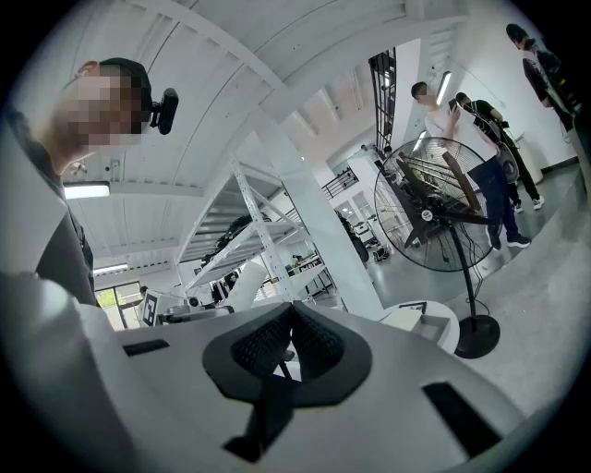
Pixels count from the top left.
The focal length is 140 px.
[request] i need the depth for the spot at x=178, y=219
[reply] Roughly 239 centimeters
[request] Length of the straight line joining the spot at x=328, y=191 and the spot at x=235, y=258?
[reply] Roughly 581 centimeters
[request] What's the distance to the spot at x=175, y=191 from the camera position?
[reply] Roughly 163 centimeters
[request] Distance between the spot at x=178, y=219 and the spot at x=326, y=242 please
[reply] Roughly 301 centimeters
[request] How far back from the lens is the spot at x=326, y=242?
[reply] Roughly 103 centimeters
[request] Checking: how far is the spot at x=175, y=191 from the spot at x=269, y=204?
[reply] Roughly 179 centimeters
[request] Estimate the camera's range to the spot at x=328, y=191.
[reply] Roughly 627 centimeters
